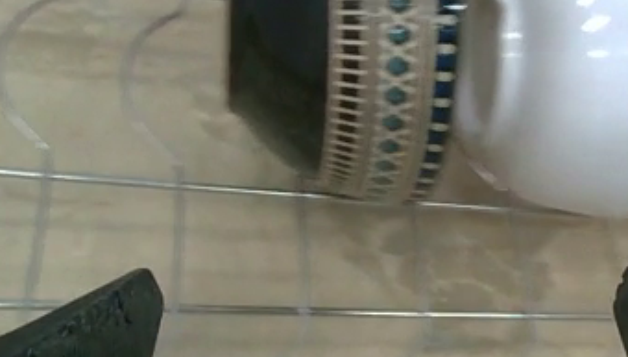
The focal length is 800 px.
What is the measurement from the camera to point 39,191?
29.9cm

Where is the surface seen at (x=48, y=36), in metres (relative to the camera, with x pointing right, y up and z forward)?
(-0.104, 0.057, 0.336)

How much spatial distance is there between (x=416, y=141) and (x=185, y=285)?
116 mm

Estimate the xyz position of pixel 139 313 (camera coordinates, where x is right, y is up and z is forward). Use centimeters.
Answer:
(-2.9, -2.3, 14.3)

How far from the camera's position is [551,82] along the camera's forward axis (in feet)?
0.750

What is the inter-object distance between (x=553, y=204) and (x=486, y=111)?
0.133 feet

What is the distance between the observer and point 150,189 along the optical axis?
0.308m

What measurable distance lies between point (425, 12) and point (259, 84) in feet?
0.171

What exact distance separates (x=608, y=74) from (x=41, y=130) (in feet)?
0.677

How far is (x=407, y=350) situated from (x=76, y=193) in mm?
132

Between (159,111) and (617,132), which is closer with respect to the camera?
(617,132)

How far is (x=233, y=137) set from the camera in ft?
1.075

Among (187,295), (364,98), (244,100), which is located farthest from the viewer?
(187,295)

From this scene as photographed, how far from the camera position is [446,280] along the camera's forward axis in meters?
0.312

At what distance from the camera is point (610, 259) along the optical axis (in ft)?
1.097

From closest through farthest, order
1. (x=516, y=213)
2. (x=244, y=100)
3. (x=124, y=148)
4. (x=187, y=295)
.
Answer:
(x=244, y=100)
(x=187, y=295)
(x=124, y=148)
(x=516, y=213)

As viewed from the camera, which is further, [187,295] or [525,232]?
[525,232]

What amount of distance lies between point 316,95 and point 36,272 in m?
0.127

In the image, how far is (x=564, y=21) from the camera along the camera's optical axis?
0.226 meters

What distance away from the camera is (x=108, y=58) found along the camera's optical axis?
33.7cm

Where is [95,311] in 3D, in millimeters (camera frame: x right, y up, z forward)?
(-32, -20, 125)

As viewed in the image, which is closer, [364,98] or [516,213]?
[364,98]

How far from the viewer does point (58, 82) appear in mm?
325
